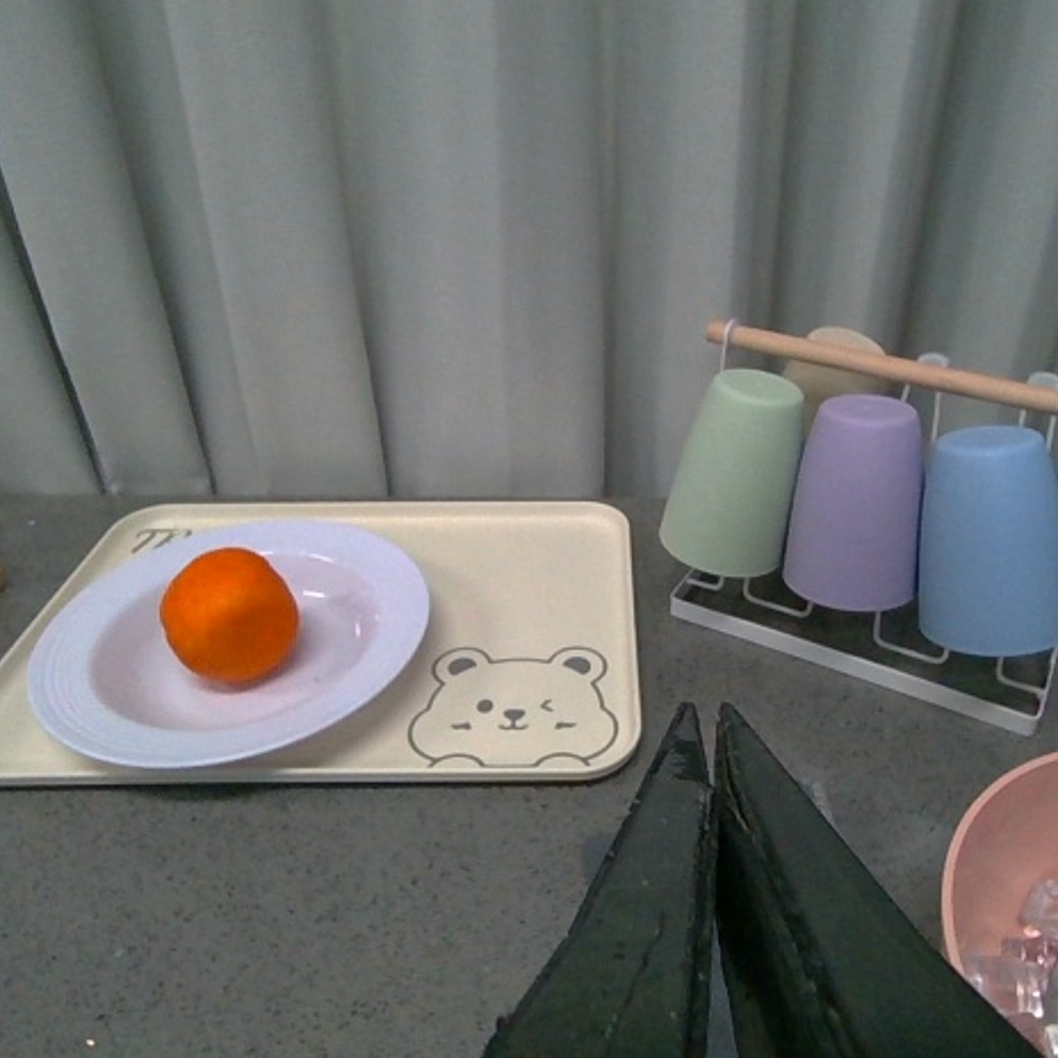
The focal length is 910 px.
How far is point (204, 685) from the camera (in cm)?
54.5
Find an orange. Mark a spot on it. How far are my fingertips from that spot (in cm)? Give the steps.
Where the fingertips would meet: pixel (678, 725), depth ≈ 10.0 cm
Orange: pixel (229, 612), depth ≈ 50.8 cm
Forward = object depth - fingertip depth = 50.8 - 10.0 = 40.8 cm
Right of the fingertips ≈ -22.0 cm
Down from the fingertips ≈ 2.8 cm
Distance = √(forward² + right² + down²) = √(40.8² + (-22.0)² + 2.8²) = 46.4 cm
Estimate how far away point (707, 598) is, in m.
0.613
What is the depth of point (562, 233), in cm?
63.7
